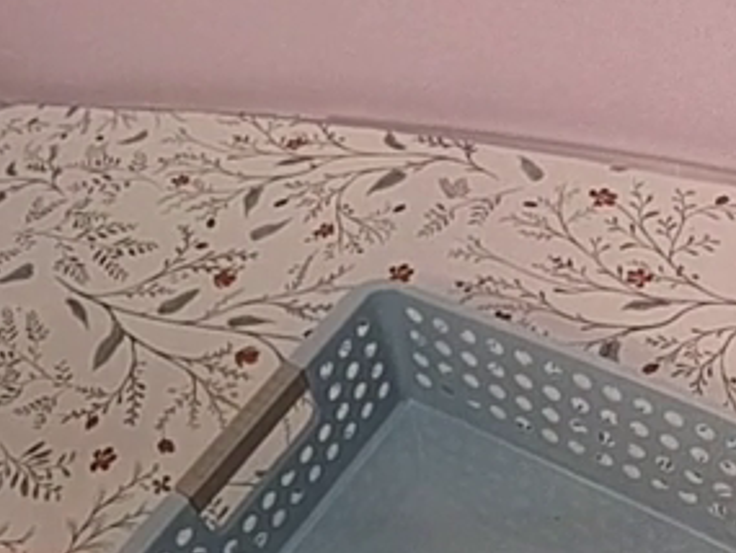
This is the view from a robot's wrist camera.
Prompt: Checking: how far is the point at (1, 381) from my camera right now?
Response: The point at (1, 381) sits about 545 mm away.

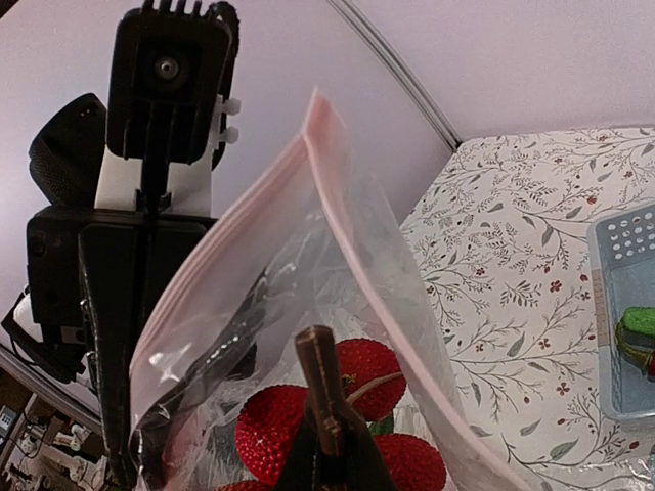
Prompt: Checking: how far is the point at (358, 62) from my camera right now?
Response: The point at (358, 62) sits about 709 mm away.

